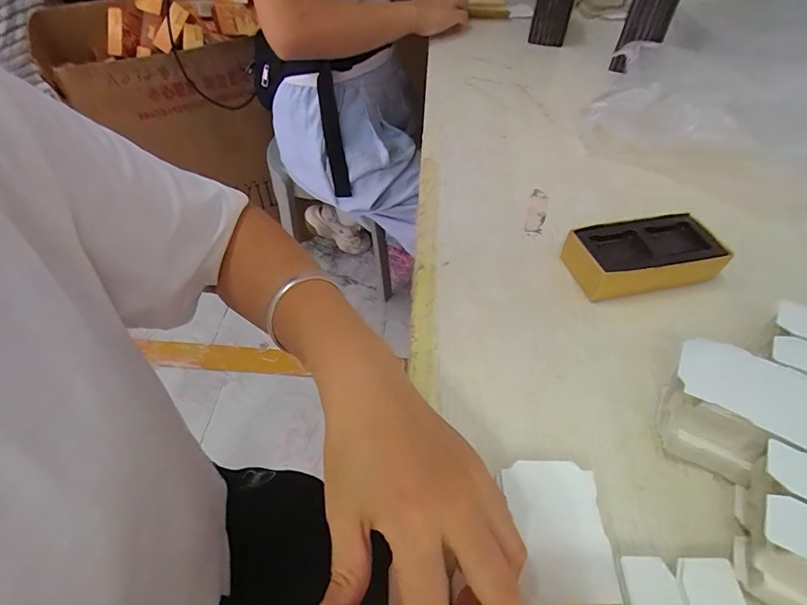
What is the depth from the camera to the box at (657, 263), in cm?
36.1
